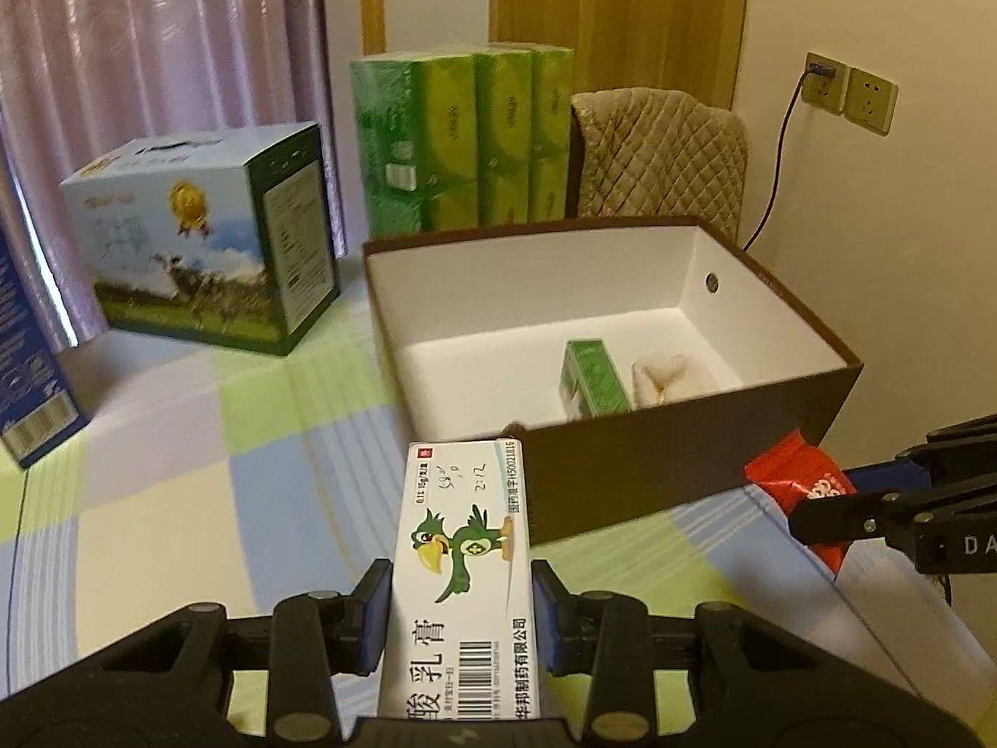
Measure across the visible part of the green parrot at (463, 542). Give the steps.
Real span ≈ 2.7 cm
Edge pixels: (421, 560), (510, 524)
Span in pixels = √((510 - 421)² + (560 - 524)²) = 96 px
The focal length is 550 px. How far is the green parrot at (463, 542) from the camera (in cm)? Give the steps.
Distance = focal length × real span / span in pixels = 550 × 2.7 / 96 = 15.5 cm
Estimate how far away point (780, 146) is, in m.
0.657
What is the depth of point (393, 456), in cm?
42.8
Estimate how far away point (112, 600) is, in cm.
32.6
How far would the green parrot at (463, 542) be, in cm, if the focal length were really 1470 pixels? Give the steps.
Distance = focal length × real span / span in pixels = 1470 × 2.7 / 96 = 41.3 cm
